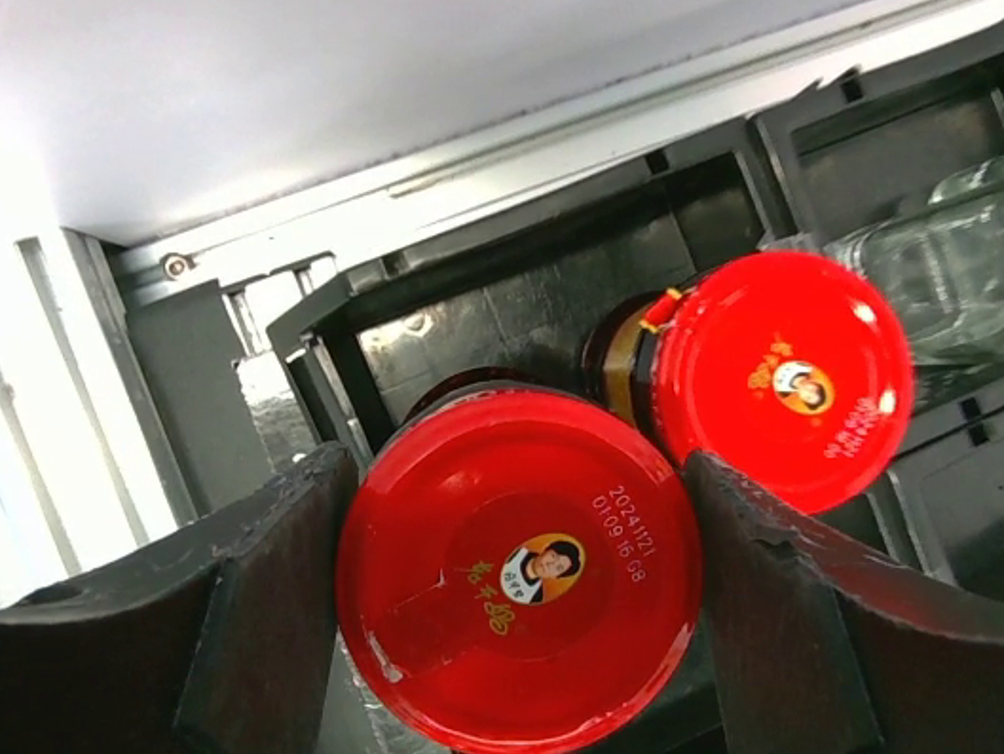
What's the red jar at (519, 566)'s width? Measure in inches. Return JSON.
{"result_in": 2.4}
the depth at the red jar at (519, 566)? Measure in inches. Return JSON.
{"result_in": 4.9}
